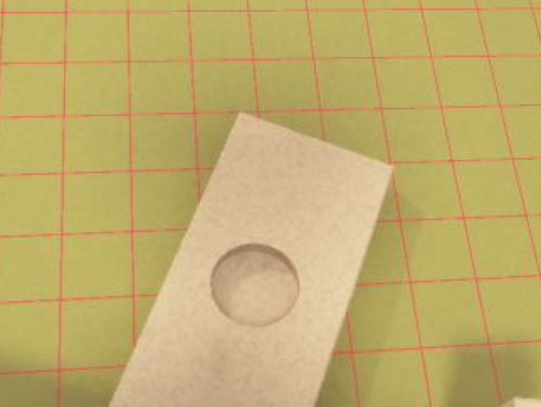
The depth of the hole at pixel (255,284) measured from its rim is 0.005 metres.
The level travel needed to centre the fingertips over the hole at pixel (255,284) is 0.050 metres.
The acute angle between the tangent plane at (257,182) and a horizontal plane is 0°.
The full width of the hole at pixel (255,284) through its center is 0.022 metres.
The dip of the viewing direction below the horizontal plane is 63°.
